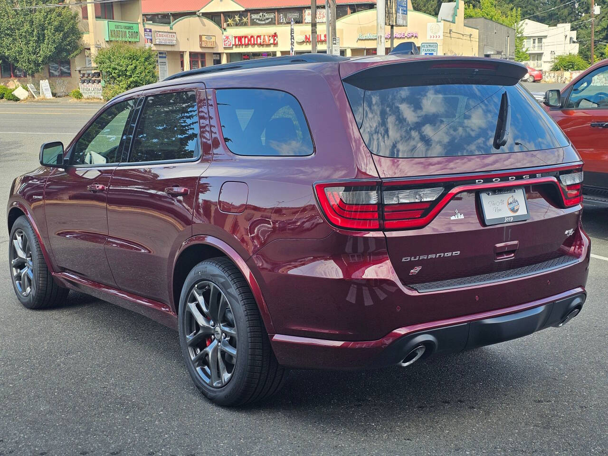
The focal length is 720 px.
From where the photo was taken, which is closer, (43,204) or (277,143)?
(277,143)

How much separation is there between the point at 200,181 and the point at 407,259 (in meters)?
1.29

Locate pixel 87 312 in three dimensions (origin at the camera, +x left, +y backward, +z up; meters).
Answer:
(1.75, -5.79, -0.68)

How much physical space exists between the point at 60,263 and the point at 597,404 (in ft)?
12.6

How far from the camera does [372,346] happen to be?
10.7 feet

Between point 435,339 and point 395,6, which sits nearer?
point 435,339

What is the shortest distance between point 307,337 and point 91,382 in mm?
1601

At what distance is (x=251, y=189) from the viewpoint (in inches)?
141

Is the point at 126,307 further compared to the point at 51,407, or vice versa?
the point at 126,307

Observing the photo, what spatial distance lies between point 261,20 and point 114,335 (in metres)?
64.9

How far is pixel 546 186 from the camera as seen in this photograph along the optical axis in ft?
12.0

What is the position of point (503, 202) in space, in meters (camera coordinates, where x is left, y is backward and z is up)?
(-0.96, -3.45, 0.12)

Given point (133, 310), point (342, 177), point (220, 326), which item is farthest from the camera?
point (133, 310)

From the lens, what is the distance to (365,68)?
341 cm

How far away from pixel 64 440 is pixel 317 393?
1.37 metres

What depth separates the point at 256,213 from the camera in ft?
11.5

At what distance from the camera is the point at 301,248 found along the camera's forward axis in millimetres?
3297

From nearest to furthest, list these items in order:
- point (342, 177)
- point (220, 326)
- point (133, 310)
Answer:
point (342, 177)
point (220, 326)
point (133, 310)

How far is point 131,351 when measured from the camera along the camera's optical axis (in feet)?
15.8

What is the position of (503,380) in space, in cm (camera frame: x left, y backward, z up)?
(-116, -419, -89)

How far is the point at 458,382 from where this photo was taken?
164 inches

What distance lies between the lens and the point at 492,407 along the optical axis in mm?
3807

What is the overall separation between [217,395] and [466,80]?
2097 millimetres
